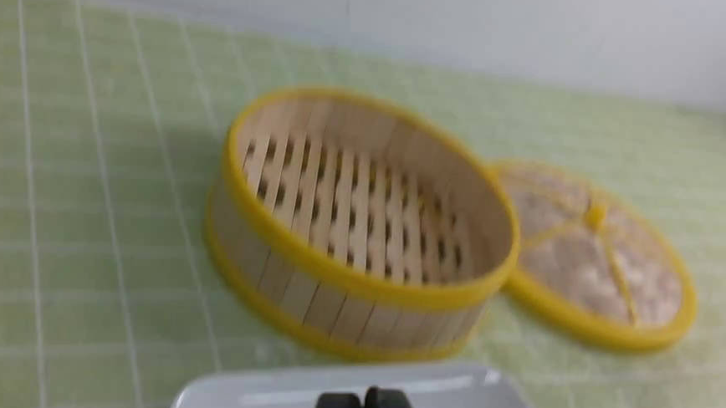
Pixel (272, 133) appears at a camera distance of 59 centimetres.
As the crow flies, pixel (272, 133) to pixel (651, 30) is 67 centimetres.
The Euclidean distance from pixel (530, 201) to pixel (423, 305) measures 25 centimetres.
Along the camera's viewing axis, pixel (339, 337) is 47 centimetres out.
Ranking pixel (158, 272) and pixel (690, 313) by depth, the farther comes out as pixel (690, 313).
